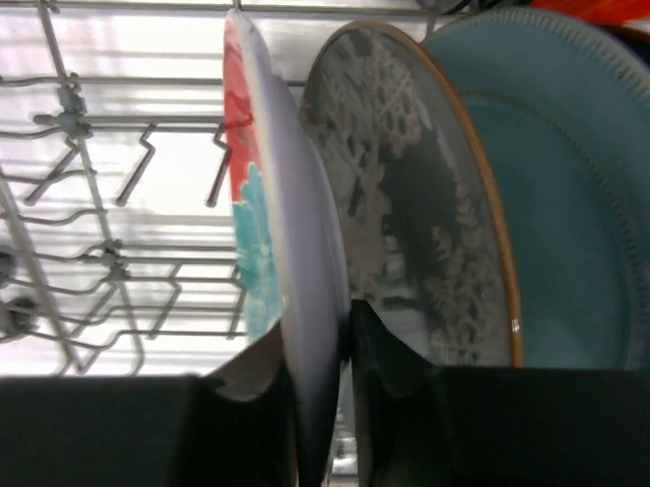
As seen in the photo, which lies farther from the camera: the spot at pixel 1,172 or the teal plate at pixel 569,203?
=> The spot at pixel 1,172
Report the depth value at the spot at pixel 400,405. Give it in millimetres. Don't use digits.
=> Forty-three millimetres
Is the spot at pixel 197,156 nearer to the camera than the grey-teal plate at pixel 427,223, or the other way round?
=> The grey-teal plate at pixel 427,223
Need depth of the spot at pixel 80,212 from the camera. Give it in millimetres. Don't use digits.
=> Two hundred ninety-nine millimetres
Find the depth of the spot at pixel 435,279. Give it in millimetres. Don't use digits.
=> One hundred forty-two millimetres
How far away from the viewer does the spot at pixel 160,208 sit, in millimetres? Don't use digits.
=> Three hundred two millimetres
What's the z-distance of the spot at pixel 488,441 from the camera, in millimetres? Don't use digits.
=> Thirty-one millimetres
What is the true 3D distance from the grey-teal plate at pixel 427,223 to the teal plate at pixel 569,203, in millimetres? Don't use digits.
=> Forty-five millimetres
